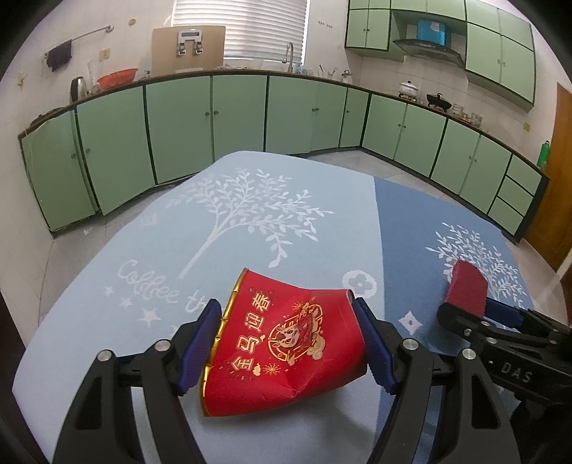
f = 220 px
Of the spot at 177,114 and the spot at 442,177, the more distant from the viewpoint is the spot at 442,177.
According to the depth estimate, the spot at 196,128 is 1.2 m from the camera.
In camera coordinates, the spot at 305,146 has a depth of 1.8 m.
